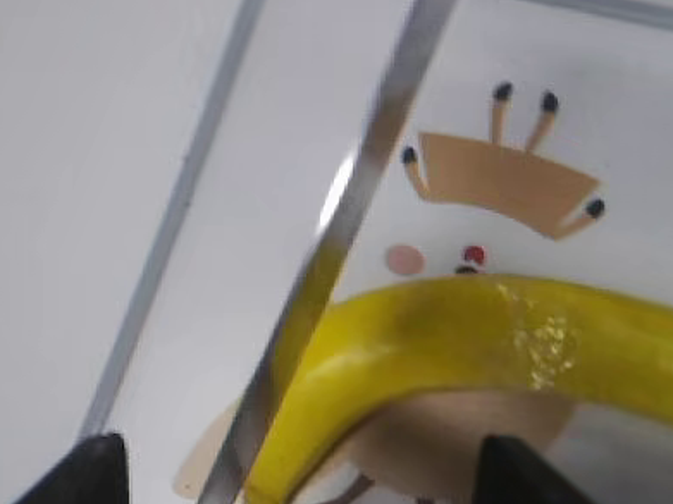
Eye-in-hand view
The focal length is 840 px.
The camera depth at the spot at pixel (403, 217) is 290 millimetres.
A string stretched from the spot at pixel (599, 277) to the blade at (365, 198) would measure 80 millimetres.
The z-distance from the camera to the spot at pixel (83, 150) is 320 millimetres.
From the spot at pixel (522, 140) to the spot at pixel (12, 487) it is 214 millimetres.
The Euclidean distance from the spot at pixel (83, 150) to the spot at pixel (403, 217) measures 126 millimetres.
distance from the spot at pixel (186, 434) to the spot at pixel (407, 167) is roughly 118 millimetres
From the viewpoint of this photo, the blade at (365, 198) is 293 millimetres away.
